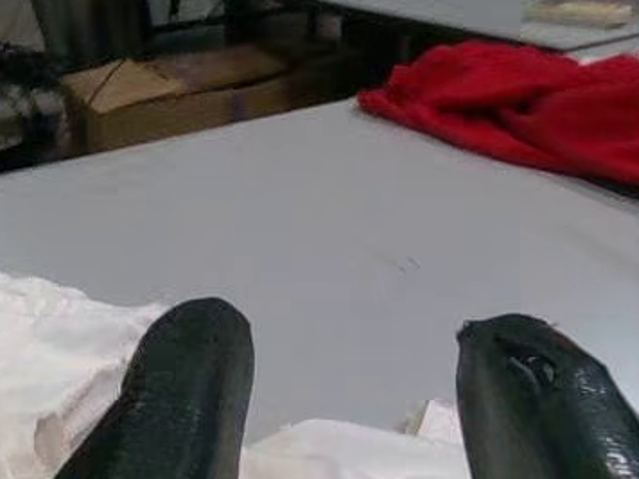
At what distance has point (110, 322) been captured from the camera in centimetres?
34.4

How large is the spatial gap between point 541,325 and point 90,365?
0.262 metres

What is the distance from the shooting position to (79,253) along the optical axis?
44.1 centimetres

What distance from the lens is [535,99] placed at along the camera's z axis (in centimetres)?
56.9

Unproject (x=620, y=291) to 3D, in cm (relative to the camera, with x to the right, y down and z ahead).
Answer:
(15.5, 2.7, 38.2)

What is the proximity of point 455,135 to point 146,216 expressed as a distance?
0.247 metres

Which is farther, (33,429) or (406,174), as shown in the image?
(406,174)

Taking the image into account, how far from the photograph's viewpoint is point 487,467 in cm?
9.0

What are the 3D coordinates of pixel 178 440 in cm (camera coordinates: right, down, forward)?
(-1.3, 1.8, 6.5)

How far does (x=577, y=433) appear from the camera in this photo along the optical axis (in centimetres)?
6.9

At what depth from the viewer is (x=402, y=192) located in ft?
1.659

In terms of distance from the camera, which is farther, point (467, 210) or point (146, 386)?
point (467, 210)

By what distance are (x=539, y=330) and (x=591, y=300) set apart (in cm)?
30.9

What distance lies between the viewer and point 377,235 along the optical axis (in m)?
0.449

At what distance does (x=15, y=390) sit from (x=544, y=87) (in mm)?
435

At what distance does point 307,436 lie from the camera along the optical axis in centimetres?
22.1

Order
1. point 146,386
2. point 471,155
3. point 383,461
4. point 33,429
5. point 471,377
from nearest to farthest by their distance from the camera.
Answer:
point 146,386, point 471,377, point 383,461, point 33,429, point 471,155

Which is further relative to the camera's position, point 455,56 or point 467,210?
point 455,56

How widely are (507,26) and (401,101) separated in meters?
0.372

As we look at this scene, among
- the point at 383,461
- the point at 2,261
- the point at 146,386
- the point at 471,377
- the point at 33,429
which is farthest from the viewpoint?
the point at 2,261

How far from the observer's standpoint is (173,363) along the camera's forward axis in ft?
0.255

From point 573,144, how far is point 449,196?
0.313ft

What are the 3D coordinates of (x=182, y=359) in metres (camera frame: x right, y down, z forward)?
(-0.015, 0.013, 0.079)
